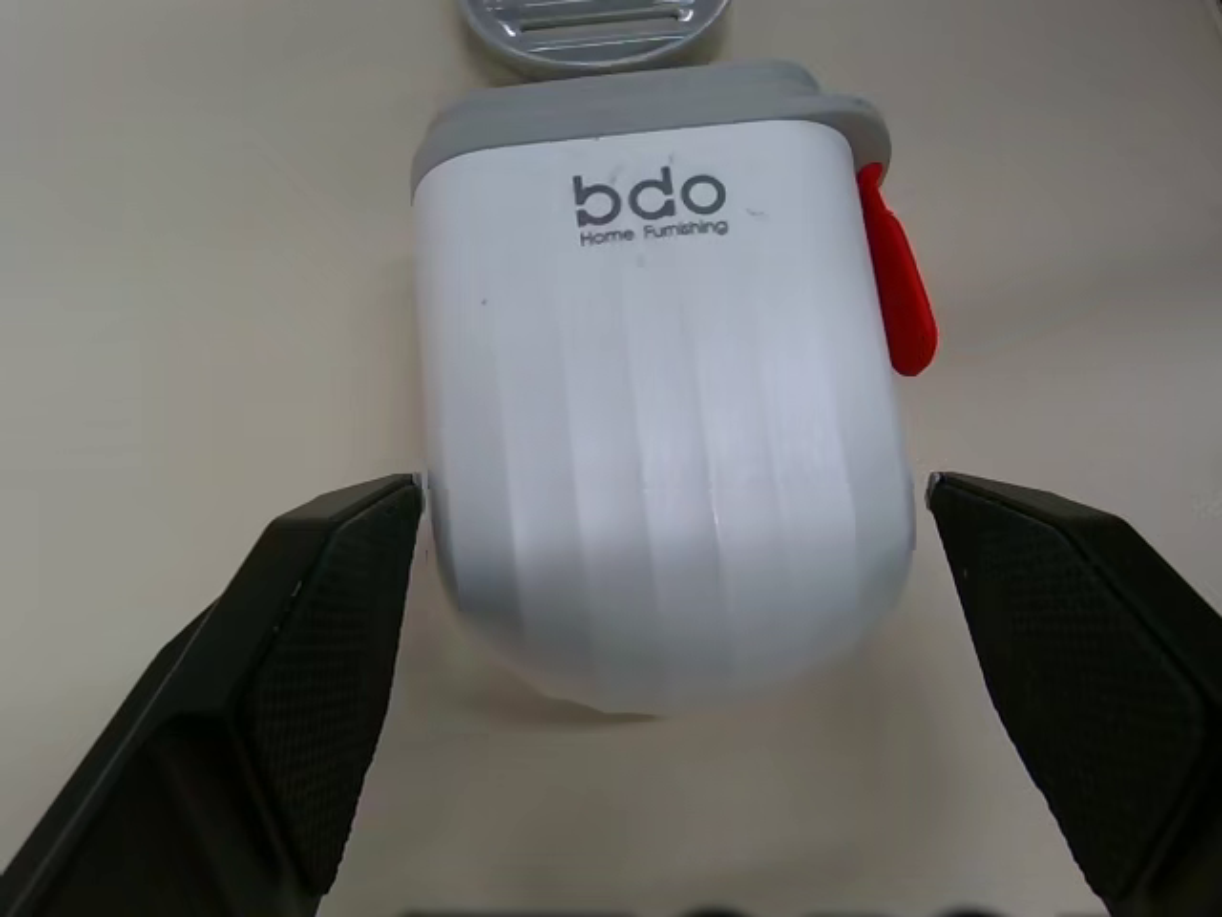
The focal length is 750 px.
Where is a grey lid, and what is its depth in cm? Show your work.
Position in the image: (774, 90)
Endpoints: (430, 131), (878, 113)
Apparent span = sqrt((878 - 430)**2 + (131 - 113)**2) = 448 px
Actual span ~ 6.5 cm
Depth = focal length * actual span / apparent span = 750 * 6.5 / 448 = 10.9 cm
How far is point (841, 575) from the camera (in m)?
0.088
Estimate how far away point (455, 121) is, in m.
0.106
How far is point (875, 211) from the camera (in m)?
0.113
